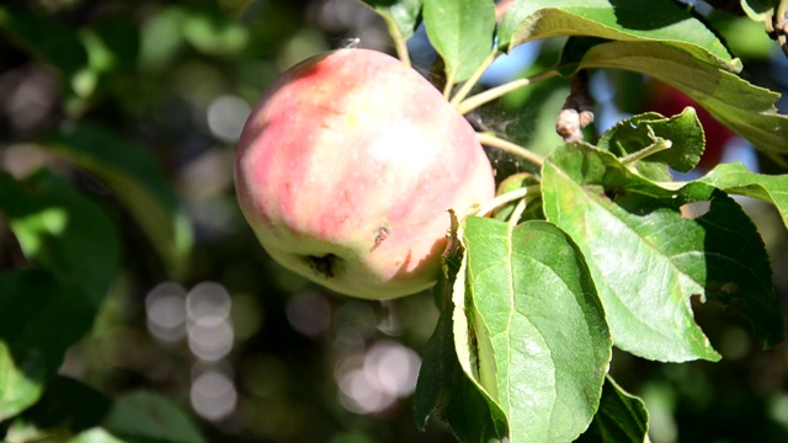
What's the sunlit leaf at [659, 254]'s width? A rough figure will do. 0.04 meters
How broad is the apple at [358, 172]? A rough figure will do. 0.06 meters
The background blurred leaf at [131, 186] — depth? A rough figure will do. 0.64 meters
